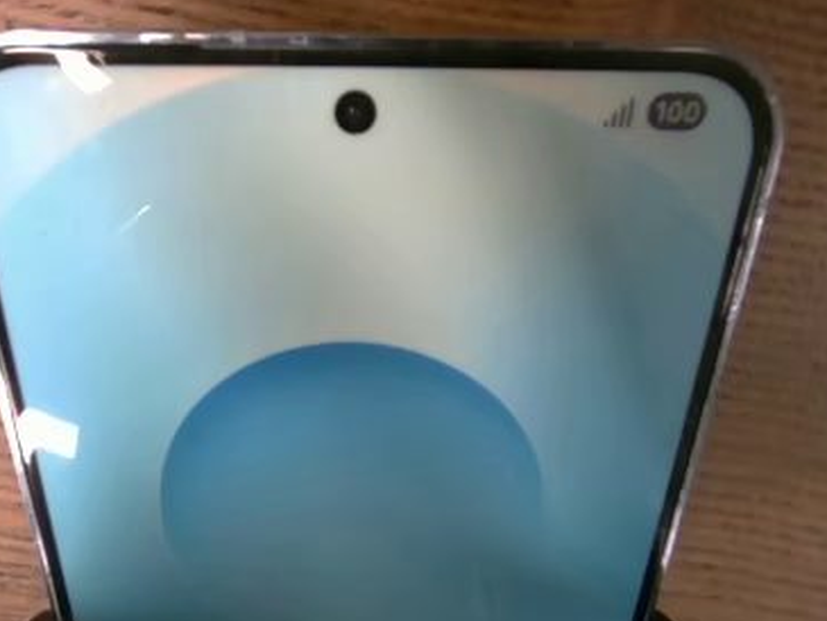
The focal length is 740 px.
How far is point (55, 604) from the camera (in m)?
0.082
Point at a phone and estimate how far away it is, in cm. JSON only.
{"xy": [359, 261], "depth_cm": 6.4}
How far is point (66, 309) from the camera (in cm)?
6.6
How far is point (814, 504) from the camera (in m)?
0.112
